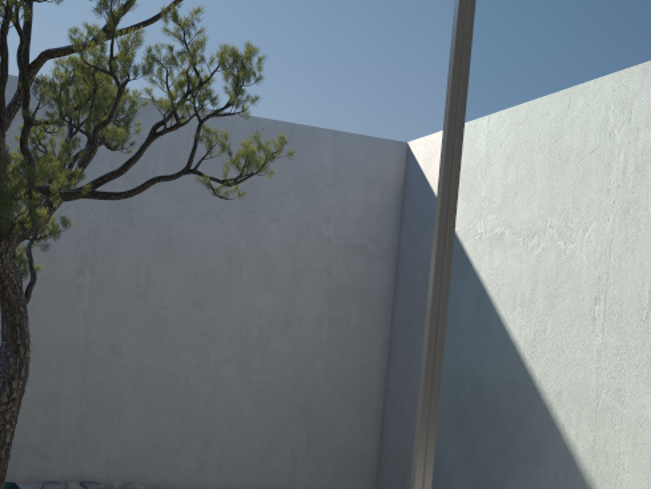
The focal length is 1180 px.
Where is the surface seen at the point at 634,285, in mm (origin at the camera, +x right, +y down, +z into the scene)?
(739, 100, 2831)

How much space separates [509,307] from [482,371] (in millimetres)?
161

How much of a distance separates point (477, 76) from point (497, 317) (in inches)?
21.5

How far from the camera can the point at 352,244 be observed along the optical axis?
29.3 ft

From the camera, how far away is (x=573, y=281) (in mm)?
2771

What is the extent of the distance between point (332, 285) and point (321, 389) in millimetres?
784

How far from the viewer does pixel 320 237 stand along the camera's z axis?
29.0ft

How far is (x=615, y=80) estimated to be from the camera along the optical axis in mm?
2844

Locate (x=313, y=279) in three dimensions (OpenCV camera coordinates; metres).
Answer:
(-0.09, 0.26, 8.81)

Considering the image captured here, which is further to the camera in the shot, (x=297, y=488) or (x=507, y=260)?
(x=297, y=488)

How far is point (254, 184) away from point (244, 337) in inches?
44.2

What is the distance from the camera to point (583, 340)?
2771 mm

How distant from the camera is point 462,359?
8.71ft

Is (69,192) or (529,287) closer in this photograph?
(529,287)

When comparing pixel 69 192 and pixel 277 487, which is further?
pixel 277 487

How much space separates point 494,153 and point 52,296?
5.87 m

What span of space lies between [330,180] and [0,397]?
14.1 ft

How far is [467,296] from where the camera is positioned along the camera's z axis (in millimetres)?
2667

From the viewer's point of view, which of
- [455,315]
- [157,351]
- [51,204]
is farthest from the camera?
[157,351]

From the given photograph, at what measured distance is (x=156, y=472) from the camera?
27.1ft

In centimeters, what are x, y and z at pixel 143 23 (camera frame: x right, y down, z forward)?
(-75, -90, 491)

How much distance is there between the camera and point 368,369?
351 inches

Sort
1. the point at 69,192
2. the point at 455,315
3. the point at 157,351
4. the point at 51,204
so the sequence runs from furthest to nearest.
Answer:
the point at 157,351, the point at 51,204, the point at 69,192, the point at 455,315
